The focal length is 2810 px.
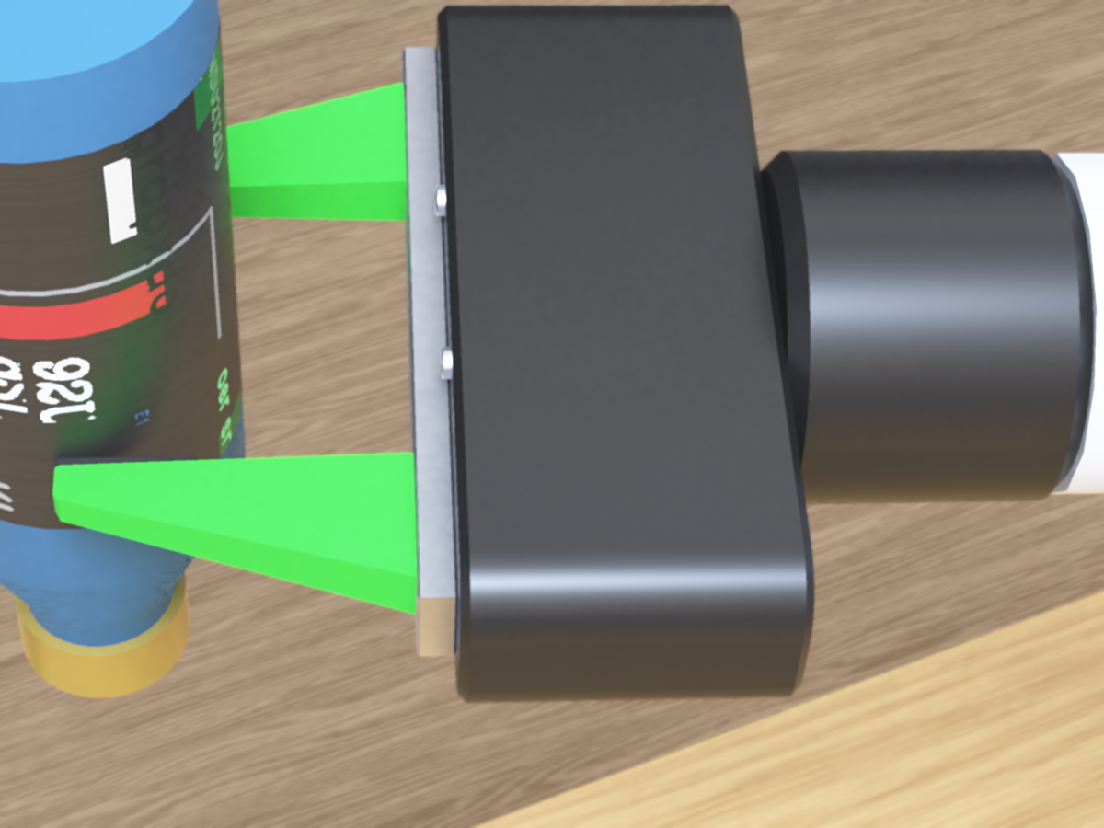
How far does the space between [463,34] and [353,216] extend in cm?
3.5

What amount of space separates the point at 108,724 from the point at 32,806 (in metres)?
0.072

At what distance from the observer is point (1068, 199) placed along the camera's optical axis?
0.434 m

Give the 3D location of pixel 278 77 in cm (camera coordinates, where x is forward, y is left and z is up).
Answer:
(211.7, 20.6, 25.3)

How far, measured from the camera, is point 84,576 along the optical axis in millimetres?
449

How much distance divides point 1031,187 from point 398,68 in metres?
1.721

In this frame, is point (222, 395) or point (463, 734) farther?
point (463, 734)

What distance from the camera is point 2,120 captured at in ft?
1.215

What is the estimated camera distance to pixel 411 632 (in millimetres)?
1752

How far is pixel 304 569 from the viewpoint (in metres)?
0.418

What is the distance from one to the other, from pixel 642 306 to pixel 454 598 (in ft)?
0.188

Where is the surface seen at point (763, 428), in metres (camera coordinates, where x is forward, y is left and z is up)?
(0.418, -0.031, -0.002)

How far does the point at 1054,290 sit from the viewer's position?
0.426 meters

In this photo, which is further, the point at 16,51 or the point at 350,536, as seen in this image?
the point at 350,536

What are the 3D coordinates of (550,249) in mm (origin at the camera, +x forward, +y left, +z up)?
(438, 0, 26)

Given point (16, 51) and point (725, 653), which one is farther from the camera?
point (725, 653)

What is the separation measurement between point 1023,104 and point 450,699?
0.719 m

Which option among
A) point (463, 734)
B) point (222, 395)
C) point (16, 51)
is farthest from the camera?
point (463, 734)

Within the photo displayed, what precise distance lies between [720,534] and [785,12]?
1.831 m

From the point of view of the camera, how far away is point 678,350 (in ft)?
1.400

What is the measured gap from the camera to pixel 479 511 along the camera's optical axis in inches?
15.96

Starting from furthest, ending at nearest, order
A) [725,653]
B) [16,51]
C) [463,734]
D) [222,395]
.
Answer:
[463,734] > [222,395] > [725,653] > [16,51]

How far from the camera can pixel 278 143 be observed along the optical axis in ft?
1.533
